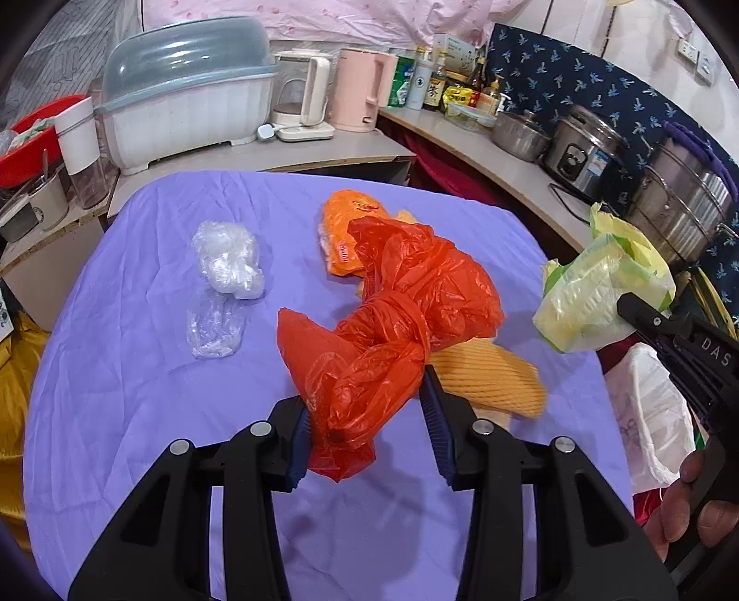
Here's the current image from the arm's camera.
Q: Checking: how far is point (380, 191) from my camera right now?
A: 41.2 cm
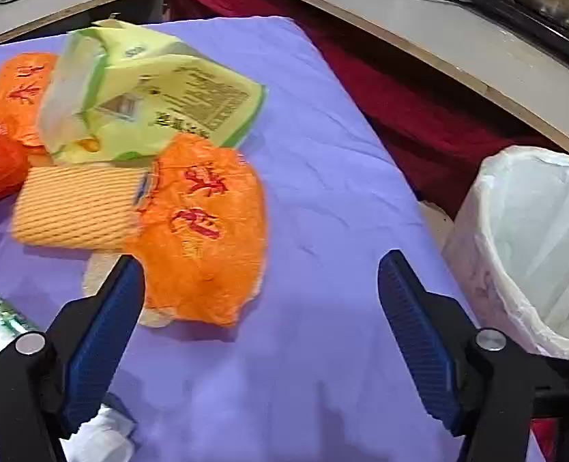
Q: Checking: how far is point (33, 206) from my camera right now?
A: 25.8 cm
